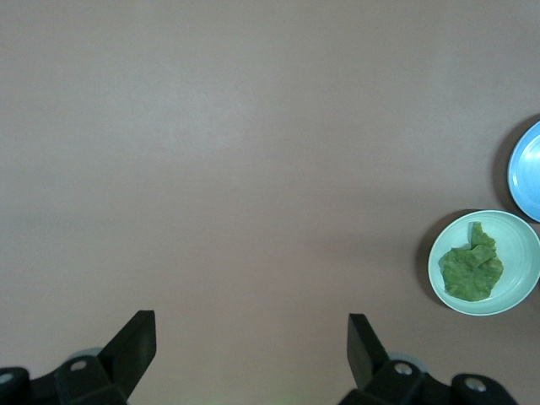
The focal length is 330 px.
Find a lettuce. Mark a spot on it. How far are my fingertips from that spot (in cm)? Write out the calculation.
Where the fingertips would meet: at (252, 329), depth ≈ 16.4 cm
Lettuce: at (472, 266), depth ≈ 59.7 cm
Forward = object depth − fingertip depth = 59.7 − 16.4 = 43.3 cm
Right of the fingertips ≈ 37.7 cm
Down from the fingertips ≈ 4.8 cm
Distance = √(forward² + right² + down²) = √(43.3² + 37.7² + 4.8²) = 57.6 cm
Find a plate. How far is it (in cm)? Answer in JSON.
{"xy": [519, 241], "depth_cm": 58.8}
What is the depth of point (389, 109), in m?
0.576
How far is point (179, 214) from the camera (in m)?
0.627
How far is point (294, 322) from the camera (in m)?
0.650
